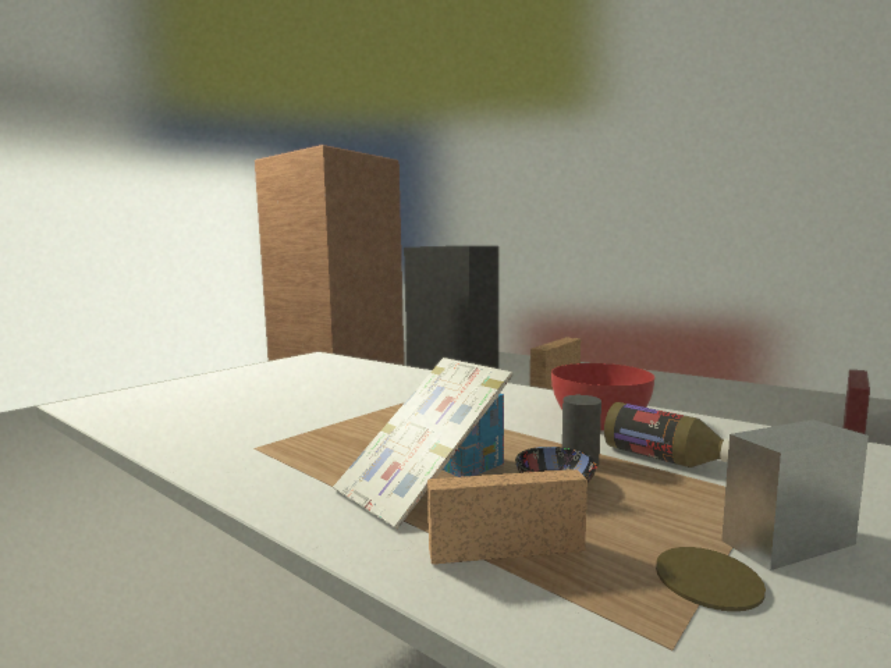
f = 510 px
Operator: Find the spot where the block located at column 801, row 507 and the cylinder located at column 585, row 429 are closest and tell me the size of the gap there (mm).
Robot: 196 millimeters.
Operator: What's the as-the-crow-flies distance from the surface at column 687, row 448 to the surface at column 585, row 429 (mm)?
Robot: 131 millimeters.
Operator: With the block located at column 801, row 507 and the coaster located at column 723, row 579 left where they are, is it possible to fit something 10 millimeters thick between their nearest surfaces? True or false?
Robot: True.
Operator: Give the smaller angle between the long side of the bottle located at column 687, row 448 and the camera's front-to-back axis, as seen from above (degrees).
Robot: 46°.
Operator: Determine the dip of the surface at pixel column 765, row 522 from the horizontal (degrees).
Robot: 90°.
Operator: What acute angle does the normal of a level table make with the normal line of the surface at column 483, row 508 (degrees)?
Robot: 90°.
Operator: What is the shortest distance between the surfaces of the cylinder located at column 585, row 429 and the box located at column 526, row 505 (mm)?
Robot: 177 millimeters.
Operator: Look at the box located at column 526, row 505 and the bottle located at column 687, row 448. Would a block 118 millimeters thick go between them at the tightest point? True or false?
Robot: True.
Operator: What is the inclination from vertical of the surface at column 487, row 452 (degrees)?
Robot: 0°.
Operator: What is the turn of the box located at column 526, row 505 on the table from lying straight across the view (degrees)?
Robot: 7°.
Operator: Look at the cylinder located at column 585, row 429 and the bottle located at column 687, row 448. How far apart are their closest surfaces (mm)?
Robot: 30 millimeters.
